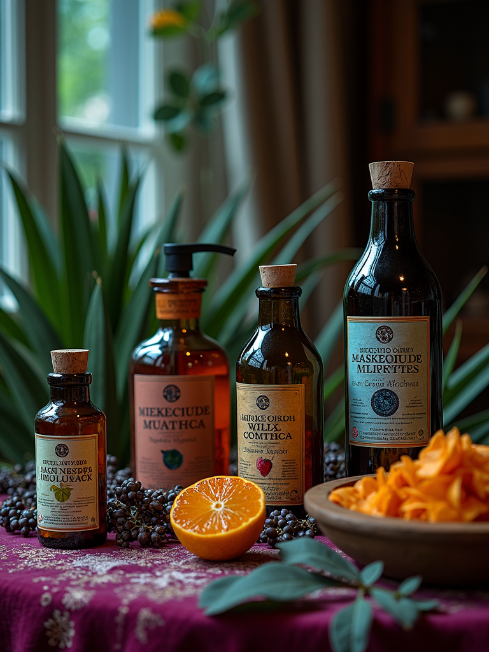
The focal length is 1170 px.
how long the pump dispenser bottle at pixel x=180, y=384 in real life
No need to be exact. Approx. 213 mm
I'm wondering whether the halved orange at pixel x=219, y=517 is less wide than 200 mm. Yes
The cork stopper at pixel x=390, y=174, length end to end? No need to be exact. Approx. 36 mm
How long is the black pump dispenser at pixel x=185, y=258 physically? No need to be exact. Approx. 63 mm
